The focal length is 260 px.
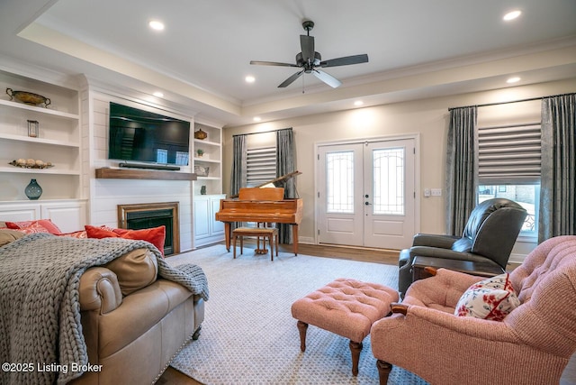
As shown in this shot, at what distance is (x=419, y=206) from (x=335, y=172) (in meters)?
1.66

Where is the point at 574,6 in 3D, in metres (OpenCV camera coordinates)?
(2.95, -1.91, 2.66)

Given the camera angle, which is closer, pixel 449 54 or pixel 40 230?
pixel 40 230

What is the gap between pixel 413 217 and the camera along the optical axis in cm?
459

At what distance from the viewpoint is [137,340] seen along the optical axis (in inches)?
49.7

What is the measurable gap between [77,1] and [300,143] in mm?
3912

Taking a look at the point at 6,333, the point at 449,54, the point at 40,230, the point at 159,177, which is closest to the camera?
the point at 6,333

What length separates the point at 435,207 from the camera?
14.6 ft

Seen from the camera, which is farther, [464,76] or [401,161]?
[401,161]

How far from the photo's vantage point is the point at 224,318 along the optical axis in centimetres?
234

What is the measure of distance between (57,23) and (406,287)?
15.3ft

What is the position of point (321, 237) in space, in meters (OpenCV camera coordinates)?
(0.71, 0.94, 5.41)

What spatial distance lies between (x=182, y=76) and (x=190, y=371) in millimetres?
4169

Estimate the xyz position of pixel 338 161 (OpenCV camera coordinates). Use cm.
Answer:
(103, -62, 523)

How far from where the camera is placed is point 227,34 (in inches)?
125

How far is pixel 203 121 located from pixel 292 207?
9.36 feet

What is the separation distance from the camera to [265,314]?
7.94 feet

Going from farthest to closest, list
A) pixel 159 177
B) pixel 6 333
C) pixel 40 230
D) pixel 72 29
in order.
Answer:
pixel 159 177 > pixel 72 29 > pixel 40 230 > pixel 6 333

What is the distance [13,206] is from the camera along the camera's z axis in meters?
3.01

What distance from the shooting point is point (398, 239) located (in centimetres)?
472

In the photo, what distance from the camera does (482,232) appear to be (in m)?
2.20

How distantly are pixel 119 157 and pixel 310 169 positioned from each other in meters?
3.42

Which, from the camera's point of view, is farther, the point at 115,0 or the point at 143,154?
the point at 143,154
